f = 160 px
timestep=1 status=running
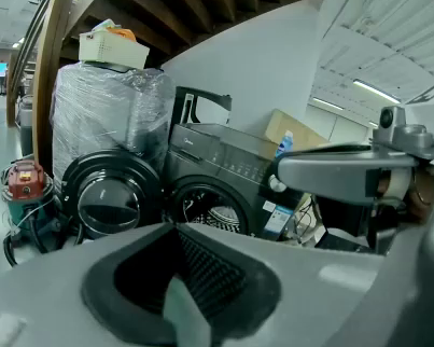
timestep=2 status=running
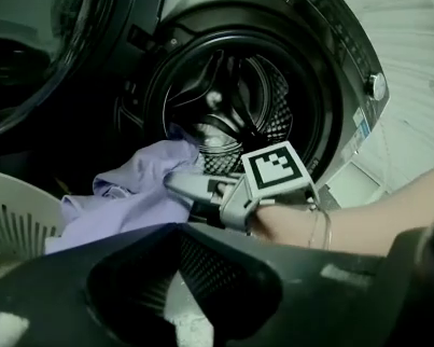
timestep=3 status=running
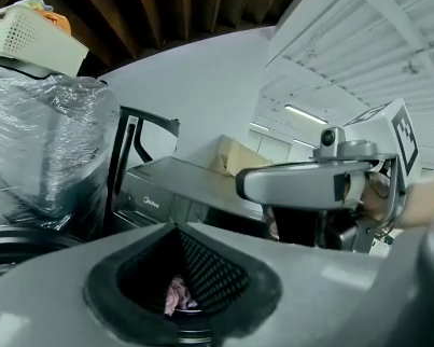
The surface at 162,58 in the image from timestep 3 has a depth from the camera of 48.2 inches.
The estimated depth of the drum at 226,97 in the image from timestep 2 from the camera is 27.7 inches.
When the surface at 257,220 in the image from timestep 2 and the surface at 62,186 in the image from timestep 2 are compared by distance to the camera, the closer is the surface at 257,220 in the image from timestep 2.
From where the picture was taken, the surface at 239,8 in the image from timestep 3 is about 40.2 inches away.
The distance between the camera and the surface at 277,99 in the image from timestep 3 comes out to 131.5 inches.
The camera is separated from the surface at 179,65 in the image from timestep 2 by 9.6 inches.
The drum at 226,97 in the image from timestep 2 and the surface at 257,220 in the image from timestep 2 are 25.6 inches apart.
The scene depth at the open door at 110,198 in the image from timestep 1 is 22.3 inches.
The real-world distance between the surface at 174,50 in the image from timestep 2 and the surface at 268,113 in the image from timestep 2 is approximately 22.3 inches.
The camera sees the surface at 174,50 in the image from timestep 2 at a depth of 8.9 inches.
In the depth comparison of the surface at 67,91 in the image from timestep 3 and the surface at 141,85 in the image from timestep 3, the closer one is the surface at 67,91 in the image from timestep 3.
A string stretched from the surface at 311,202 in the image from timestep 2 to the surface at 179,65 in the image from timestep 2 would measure 11.6 inches.
